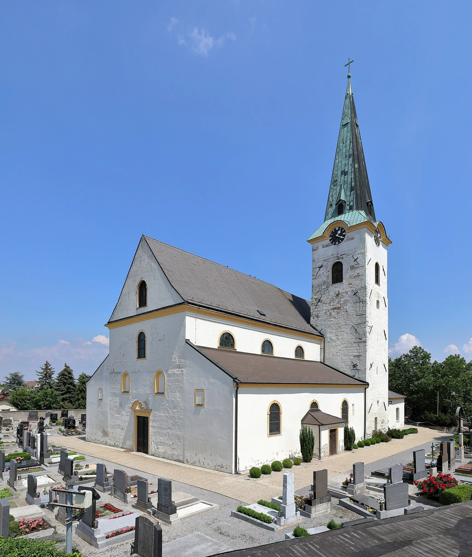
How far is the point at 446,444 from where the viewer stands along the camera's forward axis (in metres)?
17.8

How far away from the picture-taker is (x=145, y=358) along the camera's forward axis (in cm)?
2248

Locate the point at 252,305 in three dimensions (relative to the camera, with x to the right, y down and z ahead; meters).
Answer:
(1.09, 1.86, 25.73)

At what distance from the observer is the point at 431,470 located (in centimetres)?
1742

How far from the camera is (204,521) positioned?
1063 centimetres

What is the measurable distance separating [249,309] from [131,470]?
460 inches

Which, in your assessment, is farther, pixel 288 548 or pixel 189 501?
pixel 189 501

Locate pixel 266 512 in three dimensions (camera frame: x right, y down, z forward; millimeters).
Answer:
(896, 6869, 11086)

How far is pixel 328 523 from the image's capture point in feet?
33.3

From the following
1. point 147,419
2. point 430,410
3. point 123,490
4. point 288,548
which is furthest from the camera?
point 430,410

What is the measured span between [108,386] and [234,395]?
38.2 ft

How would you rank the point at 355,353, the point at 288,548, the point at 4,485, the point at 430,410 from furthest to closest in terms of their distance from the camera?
the point at 430,410
the point at 355,353
the point at 4,485
the point at 288,548

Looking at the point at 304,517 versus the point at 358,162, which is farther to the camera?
the point at 358,162

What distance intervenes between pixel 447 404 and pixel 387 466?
21657 millimetres

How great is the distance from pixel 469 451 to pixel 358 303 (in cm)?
1130

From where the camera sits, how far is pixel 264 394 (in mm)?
18438

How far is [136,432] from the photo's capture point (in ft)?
72.4

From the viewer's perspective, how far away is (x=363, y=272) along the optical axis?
28234 millimetres

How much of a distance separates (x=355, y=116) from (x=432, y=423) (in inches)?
1177

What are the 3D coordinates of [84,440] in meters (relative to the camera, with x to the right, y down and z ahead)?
(-10.59, 11.30, 26.33)

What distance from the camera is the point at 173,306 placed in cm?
2070

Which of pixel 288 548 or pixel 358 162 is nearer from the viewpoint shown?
pixel 288 548

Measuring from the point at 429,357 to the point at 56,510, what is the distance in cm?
4010
